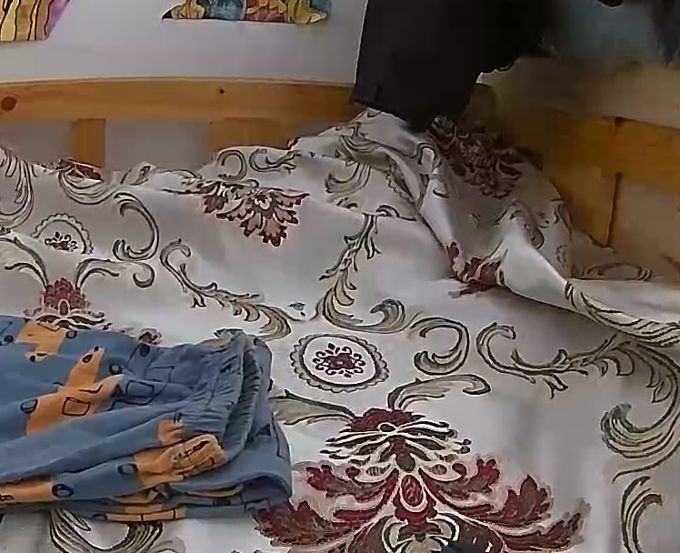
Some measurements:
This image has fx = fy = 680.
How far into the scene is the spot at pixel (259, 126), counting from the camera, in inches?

35.9 in from the camera.

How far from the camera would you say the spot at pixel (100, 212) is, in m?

Roughly 0.620 m from the viewpoint.

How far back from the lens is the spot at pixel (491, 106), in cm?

I'd say 90.1 cm.

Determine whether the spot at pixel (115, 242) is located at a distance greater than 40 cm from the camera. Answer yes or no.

yes

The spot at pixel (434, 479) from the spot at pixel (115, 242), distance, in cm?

Close to 40.5 cm.

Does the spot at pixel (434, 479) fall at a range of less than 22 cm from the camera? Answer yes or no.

no

